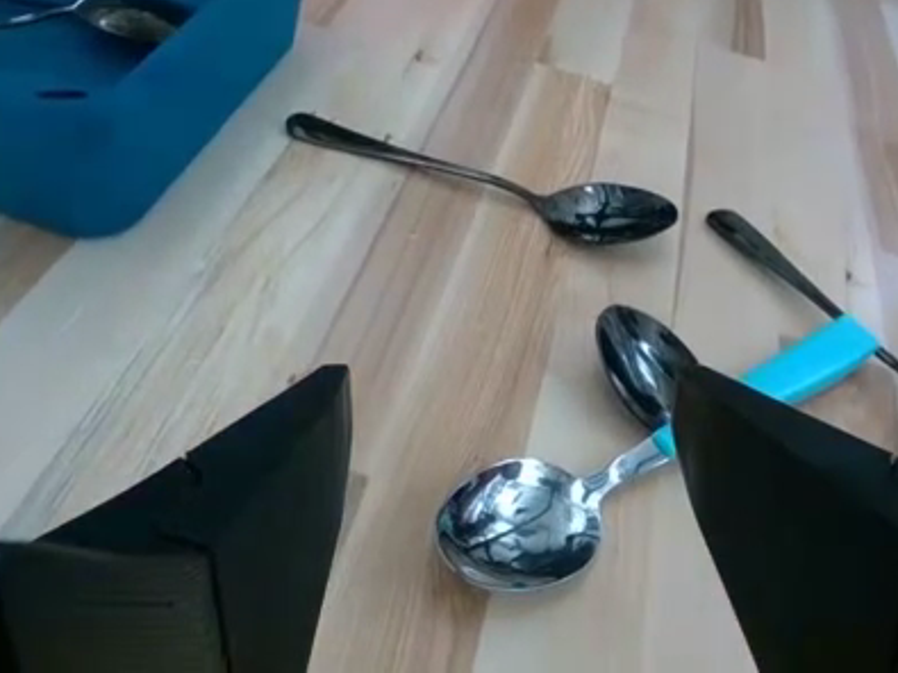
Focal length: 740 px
Operator: For the dark metal spoon at pixel 599,214, what's the left/right correction for the gripper?
Robot: Right by 5.2 centimeters
Operator: What forward distance along the gripper's axis separates the fingertips from the dark metal spoon at pixel 599,214?
Robot: 19.8 centimeters
